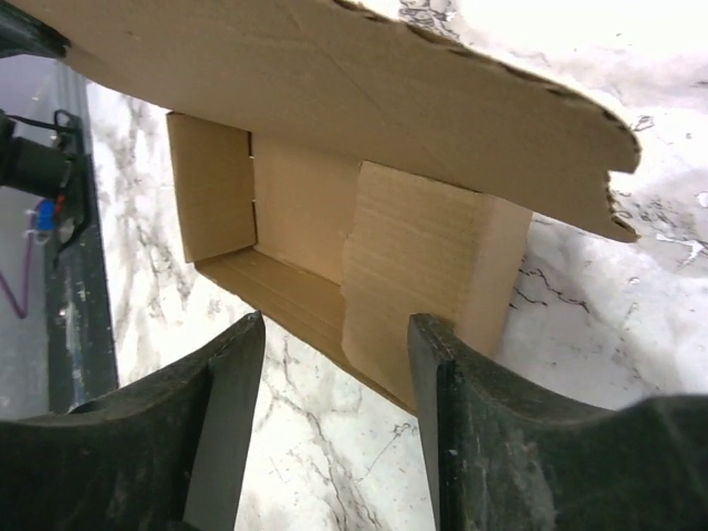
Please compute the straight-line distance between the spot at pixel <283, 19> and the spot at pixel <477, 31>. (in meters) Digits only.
0.201
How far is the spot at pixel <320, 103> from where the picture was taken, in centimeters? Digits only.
11.6
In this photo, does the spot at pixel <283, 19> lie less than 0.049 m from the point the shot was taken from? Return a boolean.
false
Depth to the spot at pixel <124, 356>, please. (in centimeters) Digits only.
39.1
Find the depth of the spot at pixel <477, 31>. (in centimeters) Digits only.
24.2
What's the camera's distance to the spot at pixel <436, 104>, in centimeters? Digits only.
8.4
